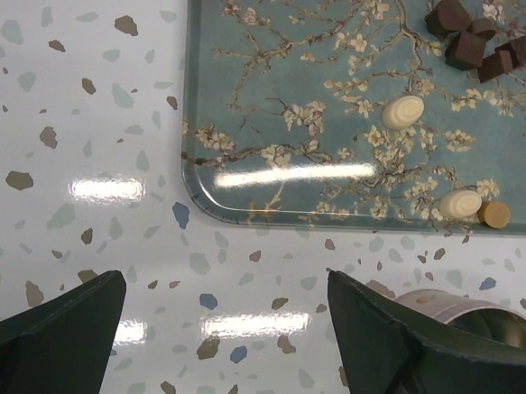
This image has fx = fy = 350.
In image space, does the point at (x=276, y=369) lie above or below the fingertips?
Below.

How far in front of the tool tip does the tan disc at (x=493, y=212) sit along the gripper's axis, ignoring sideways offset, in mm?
132

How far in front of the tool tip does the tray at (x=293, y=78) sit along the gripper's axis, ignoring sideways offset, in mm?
206

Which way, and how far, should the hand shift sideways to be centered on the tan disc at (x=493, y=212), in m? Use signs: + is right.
0.24

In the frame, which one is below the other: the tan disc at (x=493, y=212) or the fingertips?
The fingertips.

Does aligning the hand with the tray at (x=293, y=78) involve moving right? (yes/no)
Yes.

